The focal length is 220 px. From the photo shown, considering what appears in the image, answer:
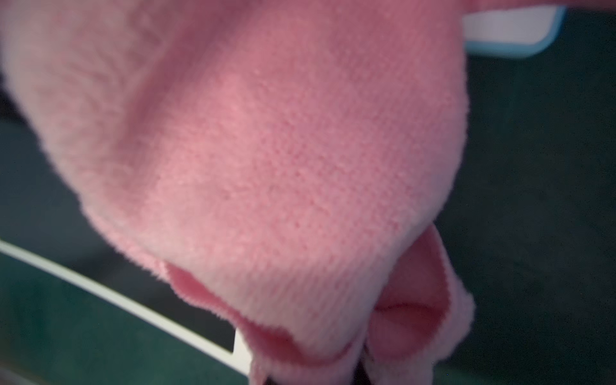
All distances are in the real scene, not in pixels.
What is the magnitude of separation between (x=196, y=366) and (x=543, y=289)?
0.17 m

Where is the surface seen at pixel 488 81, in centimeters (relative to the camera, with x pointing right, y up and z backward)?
(6.8, 3.7, -8.0)

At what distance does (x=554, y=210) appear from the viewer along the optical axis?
0.08m

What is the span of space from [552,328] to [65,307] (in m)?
0.28

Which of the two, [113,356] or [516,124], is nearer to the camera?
[516,124]

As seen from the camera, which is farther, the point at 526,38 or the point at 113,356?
the point at 113,356

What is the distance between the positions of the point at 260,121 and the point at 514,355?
13.1 centimetres

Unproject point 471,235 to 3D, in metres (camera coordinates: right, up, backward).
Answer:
(0.068, -0.018, -0.088)

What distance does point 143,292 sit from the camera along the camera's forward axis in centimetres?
13.0

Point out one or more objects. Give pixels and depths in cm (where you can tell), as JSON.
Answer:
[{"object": "pink cloth", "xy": [267, 167]}, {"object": "drawing tablet", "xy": [116, 295], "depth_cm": 13.6}]

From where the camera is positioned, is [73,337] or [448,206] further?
[73,337]

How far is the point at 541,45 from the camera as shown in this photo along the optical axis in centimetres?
7.7

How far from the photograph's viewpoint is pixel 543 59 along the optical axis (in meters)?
0.07

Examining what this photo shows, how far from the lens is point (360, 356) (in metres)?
0.07

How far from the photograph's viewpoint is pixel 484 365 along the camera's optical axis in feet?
0.30

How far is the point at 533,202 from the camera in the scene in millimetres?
81

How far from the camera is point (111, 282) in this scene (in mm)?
136
